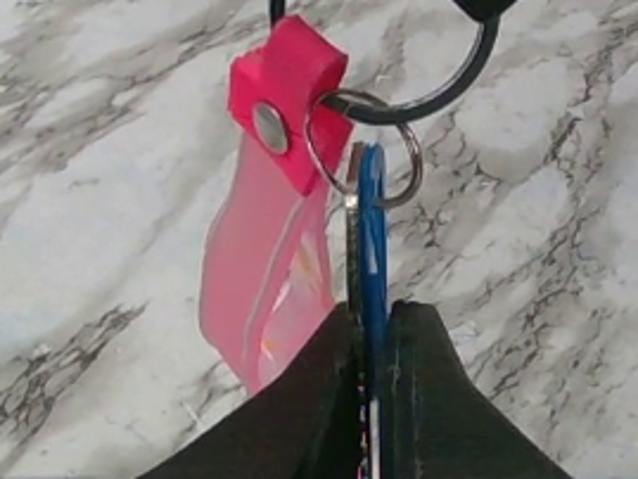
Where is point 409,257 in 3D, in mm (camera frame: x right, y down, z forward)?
(33, 6, 335)

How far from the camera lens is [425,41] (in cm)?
43.1

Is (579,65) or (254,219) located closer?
(254,219)

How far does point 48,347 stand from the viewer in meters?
0.340

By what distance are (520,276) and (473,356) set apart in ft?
0.123

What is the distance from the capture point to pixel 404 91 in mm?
406

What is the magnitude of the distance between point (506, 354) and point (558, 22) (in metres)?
0.194

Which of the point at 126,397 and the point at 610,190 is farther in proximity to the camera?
the point at 610,190

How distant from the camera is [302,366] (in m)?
0.114

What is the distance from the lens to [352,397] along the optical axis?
0.352 ft

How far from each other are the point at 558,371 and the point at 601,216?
2.80 inches

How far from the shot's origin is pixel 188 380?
1.038ft

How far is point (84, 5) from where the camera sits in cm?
51.5

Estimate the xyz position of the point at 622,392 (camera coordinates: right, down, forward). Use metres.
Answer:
(0.093, 0.047, 0.277)

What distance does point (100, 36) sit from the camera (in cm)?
48.9

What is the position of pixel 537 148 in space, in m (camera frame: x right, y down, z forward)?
(0.087, -0.036, 0.364)

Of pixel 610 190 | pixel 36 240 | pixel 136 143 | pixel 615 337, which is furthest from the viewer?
pixel 136 143

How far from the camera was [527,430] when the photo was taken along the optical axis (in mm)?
275

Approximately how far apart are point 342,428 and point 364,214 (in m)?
0.038

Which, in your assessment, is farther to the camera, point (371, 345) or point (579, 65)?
point (579, 65)

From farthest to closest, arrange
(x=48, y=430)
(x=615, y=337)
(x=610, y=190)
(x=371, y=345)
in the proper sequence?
(x=610, y=190)
(x=48, y=430)
(x=615, y=337)
(x=371, y=345)

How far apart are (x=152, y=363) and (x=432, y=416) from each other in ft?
0.789

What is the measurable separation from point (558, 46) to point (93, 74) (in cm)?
22.3
